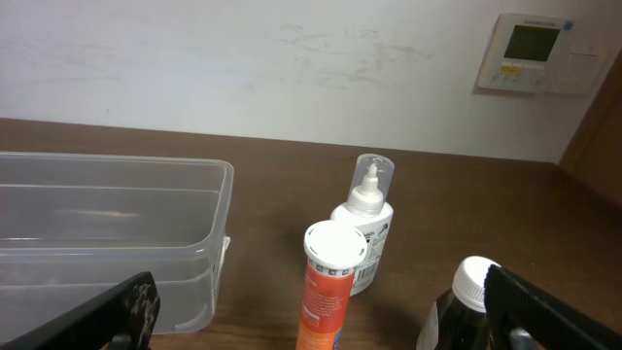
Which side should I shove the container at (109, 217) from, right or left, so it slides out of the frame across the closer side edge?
Right.

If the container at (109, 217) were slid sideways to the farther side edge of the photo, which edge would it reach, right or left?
Right.

